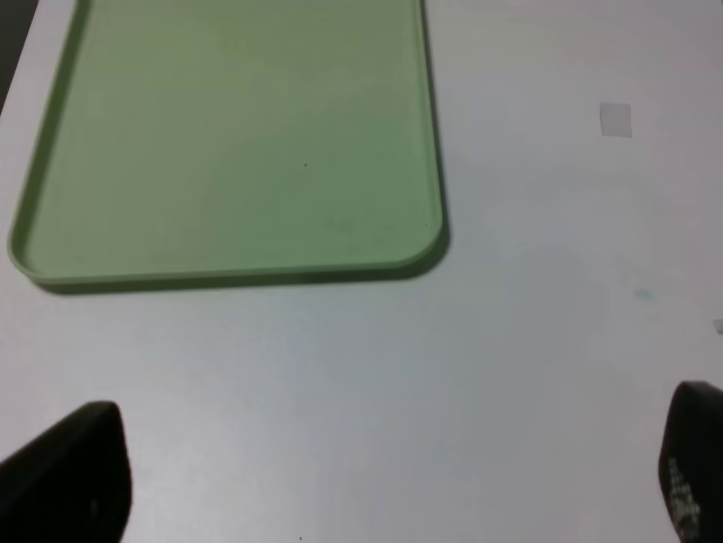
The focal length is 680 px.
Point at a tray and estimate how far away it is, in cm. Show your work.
Pixel: (244, 140)
Endpoints: (37, 144), (434, 137)
Size in the image = sqrt((434 - 37)^2 + (144 - 137)^2) = 397 px
True size: about 27.6 cm
Depth = focal length * true size / size in the image = 680 * 27.6 / 397 = 47.3 cm
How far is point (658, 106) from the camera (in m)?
0.478
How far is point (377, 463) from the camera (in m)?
0.350
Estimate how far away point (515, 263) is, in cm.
41.7
